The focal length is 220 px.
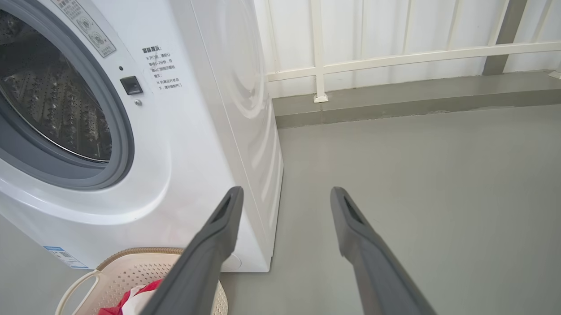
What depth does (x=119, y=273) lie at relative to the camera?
49.9 cm

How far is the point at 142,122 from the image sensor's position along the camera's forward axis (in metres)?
0.34

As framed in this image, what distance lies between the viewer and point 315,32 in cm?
111.2

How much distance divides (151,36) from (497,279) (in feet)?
2.60

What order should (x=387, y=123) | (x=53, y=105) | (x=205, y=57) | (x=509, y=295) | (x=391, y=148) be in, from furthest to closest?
(x=387, y=123), (x=391, y=148), (x=53, y=105), (x=509, y=295), (x=205, y=57)

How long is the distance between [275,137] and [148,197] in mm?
454

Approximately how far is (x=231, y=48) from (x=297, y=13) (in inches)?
35.59

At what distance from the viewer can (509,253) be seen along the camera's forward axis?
50.6 centimetres

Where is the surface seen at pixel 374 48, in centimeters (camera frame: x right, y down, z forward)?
(48.8, -56.9, 118.3)

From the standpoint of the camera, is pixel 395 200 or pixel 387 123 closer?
pixel 395 200

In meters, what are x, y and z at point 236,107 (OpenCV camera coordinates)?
(-0.081, -0.089, 0.402)

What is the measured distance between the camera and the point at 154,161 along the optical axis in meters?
0.38

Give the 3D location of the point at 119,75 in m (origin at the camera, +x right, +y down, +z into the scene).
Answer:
(-0.219, -0.111, 0.300)

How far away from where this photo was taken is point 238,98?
422mm

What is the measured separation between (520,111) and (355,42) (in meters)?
0.88

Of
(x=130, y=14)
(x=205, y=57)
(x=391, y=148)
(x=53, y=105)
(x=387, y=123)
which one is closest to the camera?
(x=130, y=14)

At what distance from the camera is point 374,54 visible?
1.20 meters

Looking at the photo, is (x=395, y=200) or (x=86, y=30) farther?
(x=395, y=200)

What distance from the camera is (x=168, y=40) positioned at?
25.5cm

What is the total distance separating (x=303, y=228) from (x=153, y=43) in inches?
22.94

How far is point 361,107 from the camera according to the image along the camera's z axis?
1173 mm

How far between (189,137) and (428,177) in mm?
806

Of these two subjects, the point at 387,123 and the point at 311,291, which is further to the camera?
the point at 387,123
